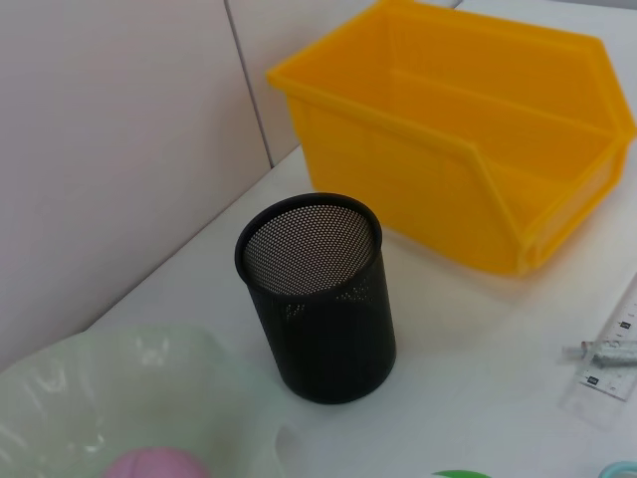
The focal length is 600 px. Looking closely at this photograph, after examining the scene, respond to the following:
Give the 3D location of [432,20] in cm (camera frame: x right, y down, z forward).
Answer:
(9.3, -17.0, 47.1)

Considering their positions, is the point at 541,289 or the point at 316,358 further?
the point at 541,289

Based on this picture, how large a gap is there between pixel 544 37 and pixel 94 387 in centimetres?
36.9

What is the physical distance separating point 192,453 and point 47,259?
0.539 feet

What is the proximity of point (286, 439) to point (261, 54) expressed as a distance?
12.13 inches

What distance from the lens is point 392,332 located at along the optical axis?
379 mm

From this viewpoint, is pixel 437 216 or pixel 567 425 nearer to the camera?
pixel 567 425

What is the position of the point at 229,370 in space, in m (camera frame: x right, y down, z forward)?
(-0.047, 0.074, 0.345)

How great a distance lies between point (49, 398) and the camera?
0.361 metres

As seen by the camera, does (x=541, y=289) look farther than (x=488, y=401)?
Yes

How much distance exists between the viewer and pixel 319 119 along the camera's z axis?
43.6cm

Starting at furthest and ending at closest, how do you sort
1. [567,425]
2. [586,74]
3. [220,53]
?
[220,53] > [586,74] > [567,425]

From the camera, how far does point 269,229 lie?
36.1 cm

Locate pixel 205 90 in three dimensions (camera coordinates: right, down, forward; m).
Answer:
(-0.082, -0.117, 0.471)

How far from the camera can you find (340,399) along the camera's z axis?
0.368 metres

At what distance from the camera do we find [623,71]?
574mm

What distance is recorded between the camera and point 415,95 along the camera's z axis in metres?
0.526

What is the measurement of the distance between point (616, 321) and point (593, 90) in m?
0.154

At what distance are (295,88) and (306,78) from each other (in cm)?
4.0

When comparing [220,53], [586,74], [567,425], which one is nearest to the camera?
[567,425]

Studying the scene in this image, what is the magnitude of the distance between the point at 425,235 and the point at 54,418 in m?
0.271

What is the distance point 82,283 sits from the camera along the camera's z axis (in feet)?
1.445

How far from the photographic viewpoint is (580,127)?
43.0 centimetres
